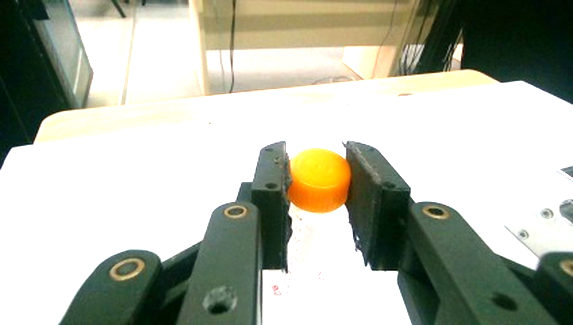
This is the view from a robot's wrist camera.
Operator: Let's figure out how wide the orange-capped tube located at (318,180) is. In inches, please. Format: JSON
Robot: {"answer_in": 0.8}
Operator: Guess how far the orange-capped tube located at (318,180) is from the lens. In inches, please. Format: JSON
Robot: {"answer_in": 3.7}
